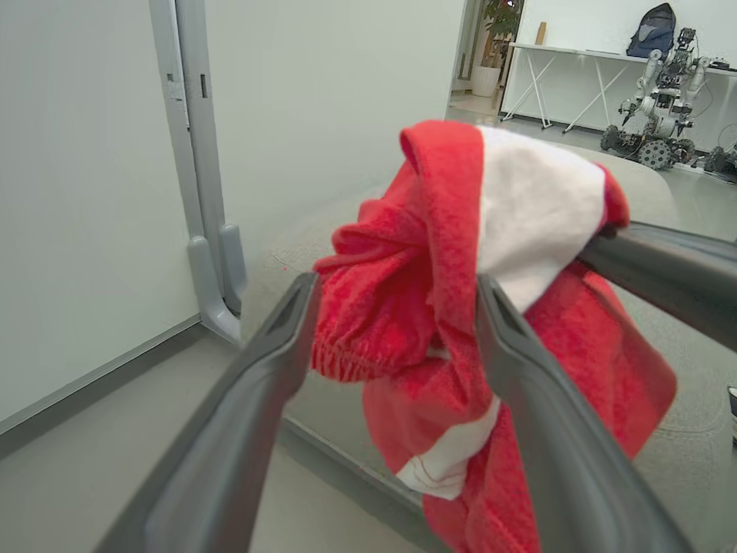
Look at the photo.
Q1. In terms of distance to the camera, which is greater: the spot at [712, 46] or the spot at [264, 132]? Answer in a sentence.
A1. The spot at [712, 46] lies farther out.

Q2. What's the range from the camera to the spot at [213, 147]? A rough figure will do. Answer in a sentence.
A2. The spot at [213, 147] sits about 645 mm away.

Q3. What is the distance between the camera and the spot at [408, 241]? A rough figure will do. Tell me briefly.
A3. Looks like 112 mm.

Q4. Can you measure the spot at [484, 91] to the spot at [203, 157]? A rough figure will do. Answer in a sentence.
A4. It's about 4959 mm.

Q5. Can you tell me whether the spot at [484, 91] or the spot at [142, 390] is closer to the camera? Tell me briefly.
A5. The spot at [142, 390], by the look of it.

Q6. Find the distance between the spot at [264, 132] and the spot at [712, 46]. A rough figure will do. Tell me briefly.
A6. About 3958 mm, straight-line.

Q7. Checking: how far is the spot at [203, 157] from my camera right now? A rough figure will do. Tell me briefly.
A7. 639 mm from the camera.

